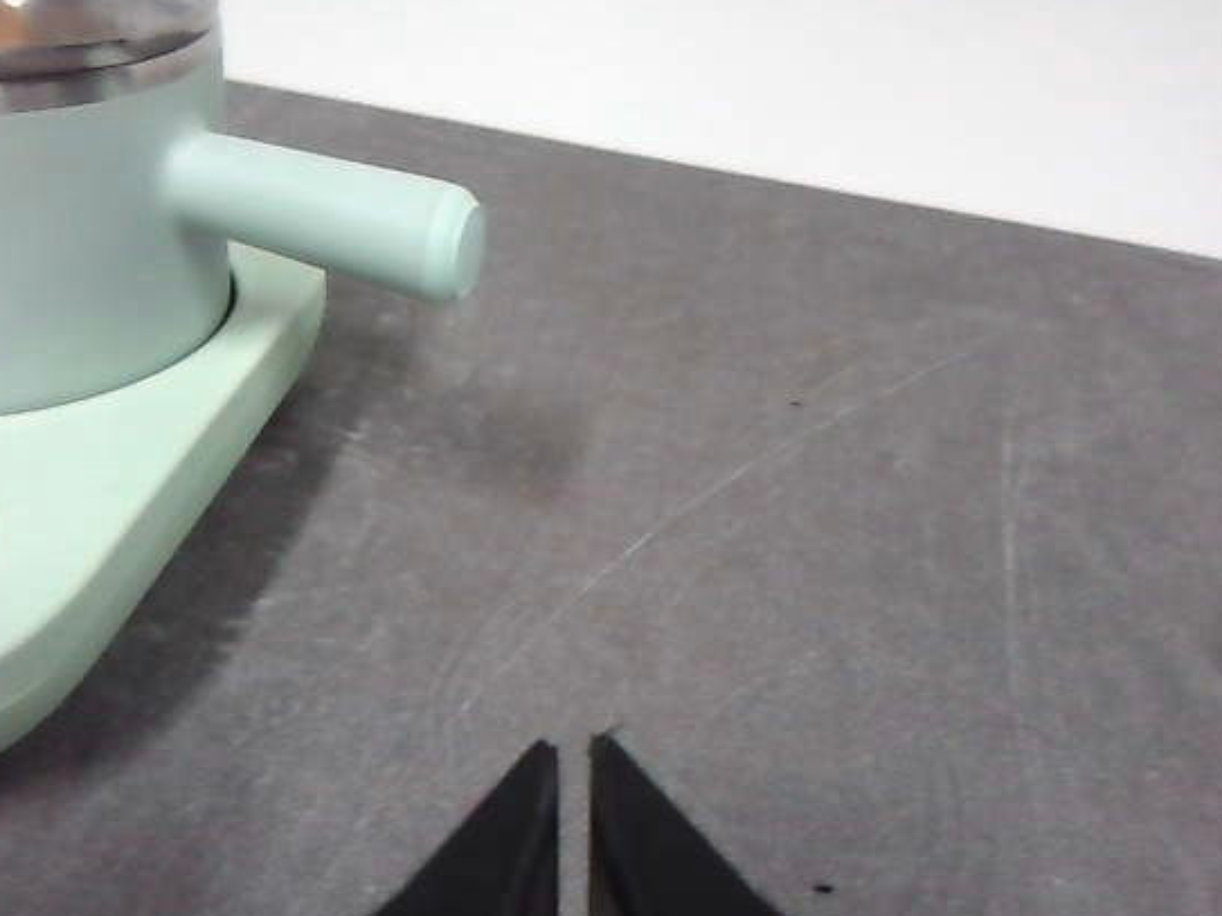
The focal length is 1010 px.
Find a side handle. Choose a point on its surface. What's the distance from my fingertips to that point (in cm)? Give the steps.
Where the fingertips would meet: at (577, 773), depth ≈ 12.3 cm
Side handle: at (403, 230), depth ≈ 26.5 cm
Forward = object depth − fingertip depth = 26.5 − 12.3 = 14.2 cm
Right of the fingertips ≈ -4.4 cm
Down from the fingertips ≈ -10.8 cm
Straight-line distance = √(forward² + right² + down²) = √(14.2² + (-4.4)² + (-10.8)²) = 18.4 cm
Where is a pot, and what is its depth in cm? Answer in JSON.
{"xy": [43, 194], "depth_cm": 24.9}
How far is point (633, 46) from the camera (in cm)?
65.3
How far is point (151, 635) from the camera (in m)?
0.296
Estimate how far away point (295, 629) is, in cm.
30.7
